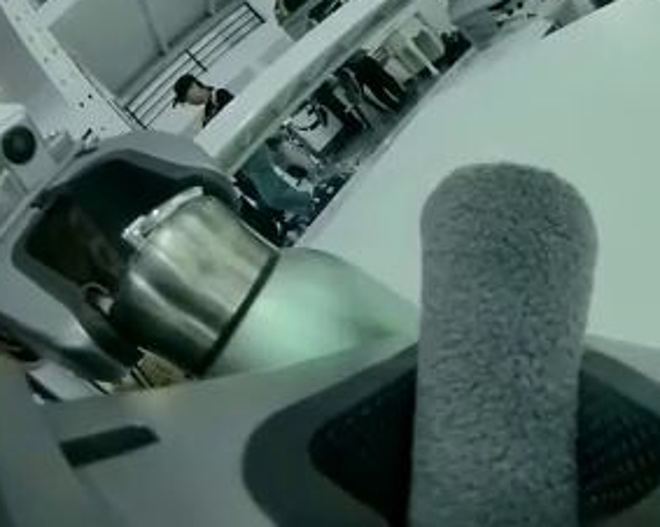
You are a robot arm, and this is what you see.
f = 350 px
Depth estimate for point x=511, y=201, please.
Roughly 6.8 centimetres

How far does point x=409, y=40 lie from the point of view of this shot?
Roughly 365.0 centimetres

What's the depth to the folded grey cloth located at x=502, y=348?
Roughly 6.4 centimetres

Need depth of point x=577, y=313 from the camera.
Roughly 6.3 centimetres

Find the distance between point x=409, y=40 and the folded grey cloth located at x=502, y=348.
Roughly 451.3 centimetres

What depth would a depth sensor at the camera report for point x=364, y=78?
Roughly 385.0 centimetres

